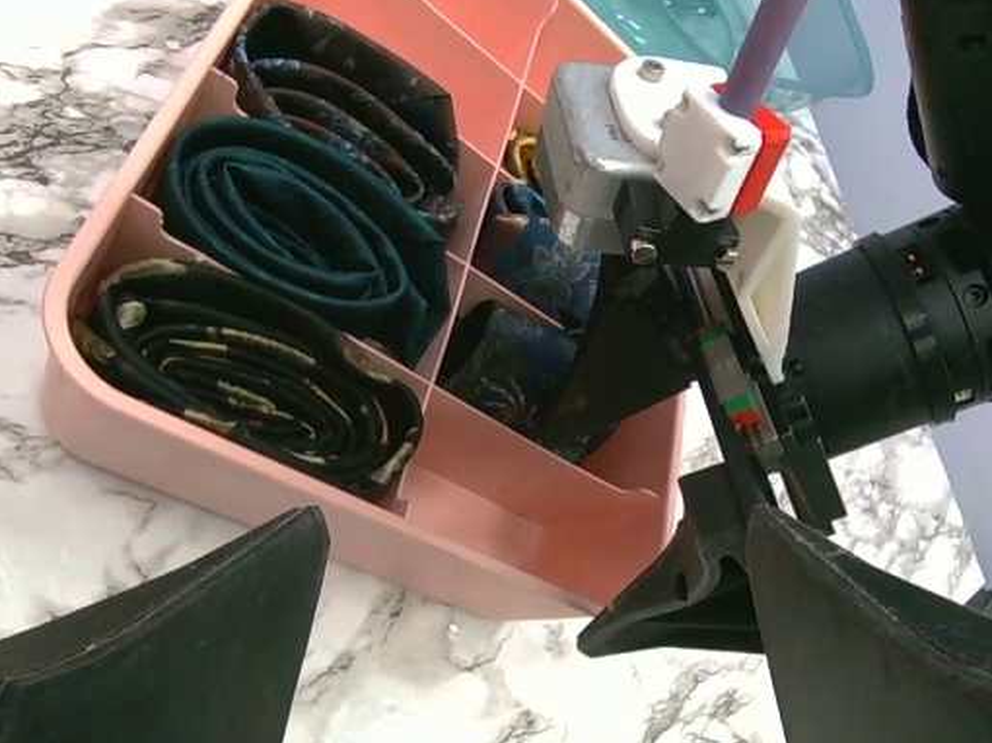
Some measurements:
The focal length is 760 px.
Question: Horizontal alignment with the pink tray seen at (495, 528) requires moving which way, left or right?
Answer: Hmm, left.

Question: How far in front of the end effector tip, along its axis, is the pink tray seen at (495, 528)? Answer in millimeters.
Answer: 118 mm forward.

